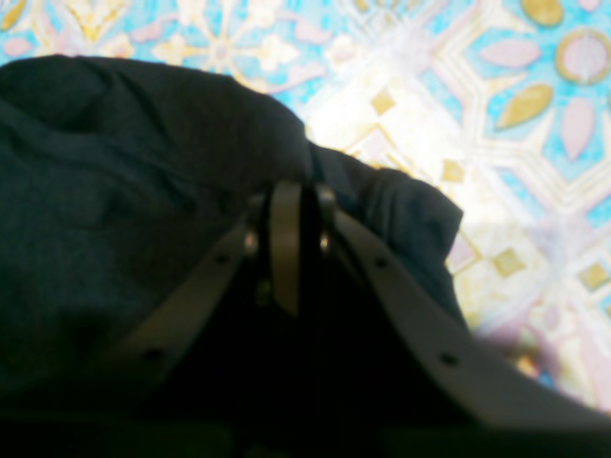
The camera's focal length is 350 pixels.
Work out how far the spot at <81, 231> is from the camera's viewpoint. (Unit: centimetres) 12.8 centimetres.
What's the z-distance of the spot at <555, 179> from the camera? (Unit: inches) Roughly 4.3 inches.
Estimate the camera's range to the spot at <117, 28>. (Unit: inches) Estimated at 5.8 inches.
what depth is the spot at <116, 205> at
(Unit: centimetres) 12.7 centimetres.
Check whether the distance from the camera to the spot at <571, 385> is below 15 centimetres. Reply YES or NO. YES
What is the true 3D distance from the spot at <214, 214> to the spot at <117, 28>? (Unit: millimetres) ~97 millimetres
